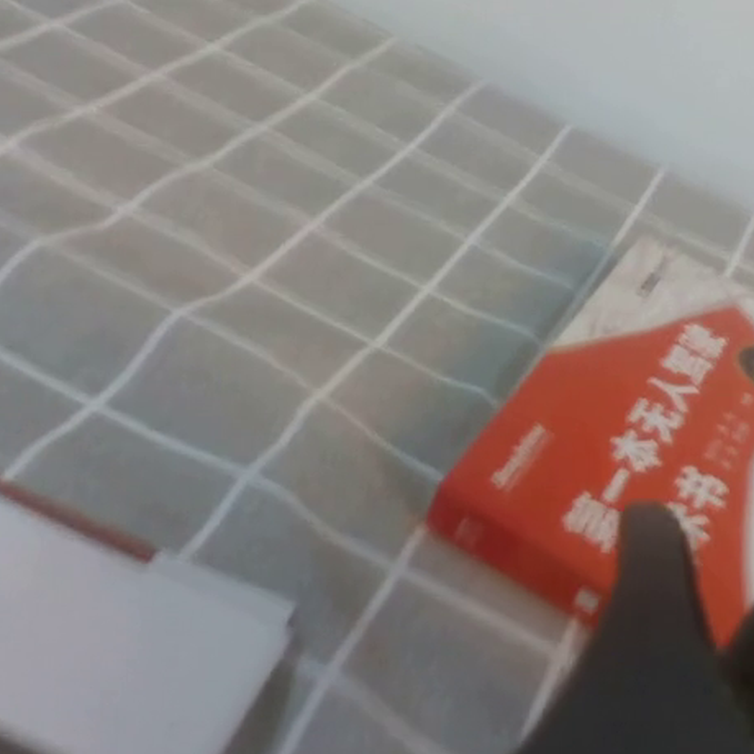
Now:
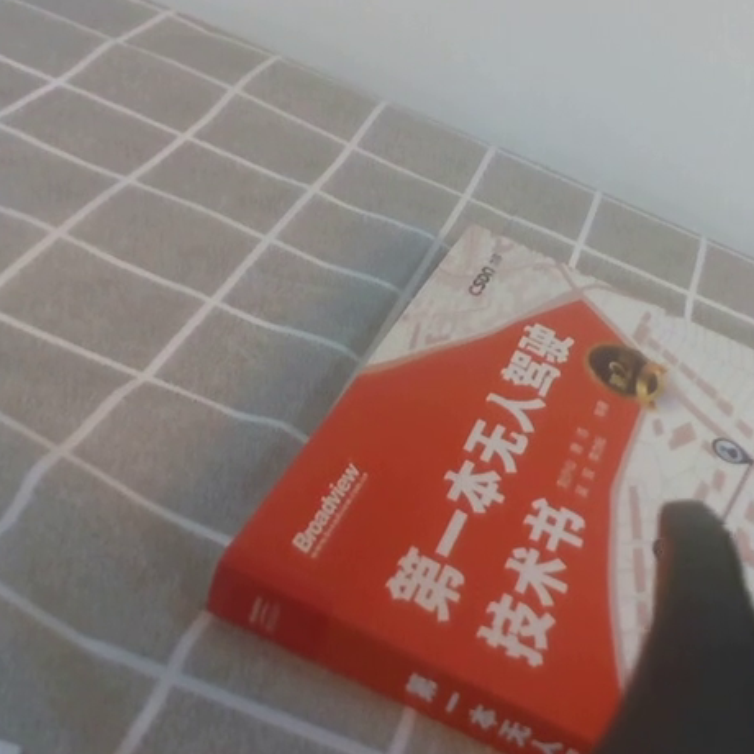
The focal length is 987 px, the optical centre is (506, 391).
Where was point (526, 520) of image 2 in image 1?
[678, 481]
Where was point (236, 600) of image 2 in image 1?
[448, 518]
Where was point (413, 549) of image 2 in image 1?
[586, 494]
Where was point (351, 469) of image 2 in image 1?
[538, 427]
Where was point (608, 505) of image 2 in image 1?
[747, 478]
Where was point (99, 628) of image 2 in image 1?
[348, 527]
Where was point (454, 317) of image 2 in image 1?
[624, 313]
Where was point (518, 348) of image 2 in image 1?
[677, 342]
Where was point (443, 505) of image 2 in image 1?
[609, 462]
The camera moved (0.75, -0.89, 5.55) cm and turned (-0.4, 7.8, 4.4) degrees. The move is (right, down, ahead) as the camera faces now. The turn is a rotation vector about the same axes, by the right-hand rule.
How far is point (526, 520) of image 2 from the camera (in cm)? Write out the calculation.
Same point in image 1: (678, 481)
Lens distortion: small
With the camera's turn undone = (678, 481) rotated by (0.4, -7.8, -4.4) degrees = (548, 465)
Disparity in y = 465 - 520 = -55 px
Pixels from centre = 465 - 391 = 74 px
Depth = (focal length × move down - pixels from centre × move ahead) / disparity = (987 × (-0.89) - 74 × 5.55) / (-55) = (-878.43 - 410.7) / (-55) = -1289.13 / (-55) = 23.4 cm
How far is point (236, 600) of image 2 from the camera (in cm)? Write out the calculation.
Same point in image 1: (448, 518)
Lens distortion: small
With the camera's turn undone = (448, 518) rotated by (0.4, -7.8, -4.4) degrees = (321, 522)
Disparity in x = 321 - 236 = 85 px
Pixels from centre = 321 - 506 = -185 px
Depth = (focal length × move right - pixels from centre × move ahead) / disparity = (987 × 0.75 - (-185) × 5.55) / 85 = (740.25 - (-1026.75)) / 85 = 1767 / 85 = 20.8 cm
